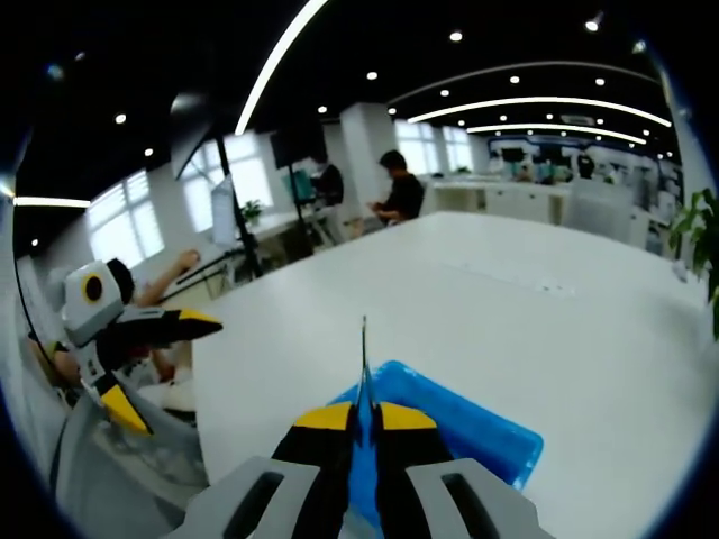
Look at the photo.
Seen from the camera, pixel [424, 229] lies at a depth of 0.85 m.
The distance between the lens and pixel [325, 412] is 0.09 m.
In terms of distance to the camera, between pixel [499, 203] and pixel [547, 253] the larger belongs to pixel [499, 203].
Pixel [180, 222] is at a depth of 2.81 m.
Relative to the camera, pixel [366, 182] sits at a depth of 3.54 m.
